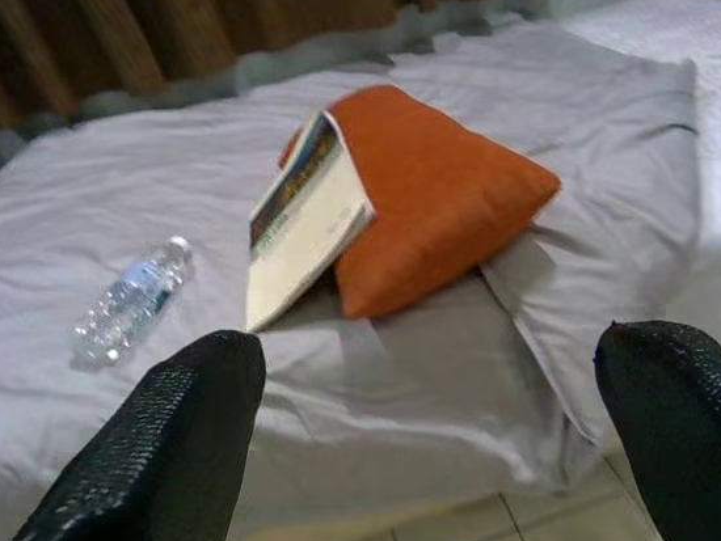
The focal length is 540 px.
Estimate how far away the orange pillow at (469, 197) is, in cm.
51.6
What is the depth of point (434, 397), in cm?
55.3
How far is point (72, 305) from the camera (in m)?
0.650
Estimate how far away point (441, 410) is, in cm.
55.7
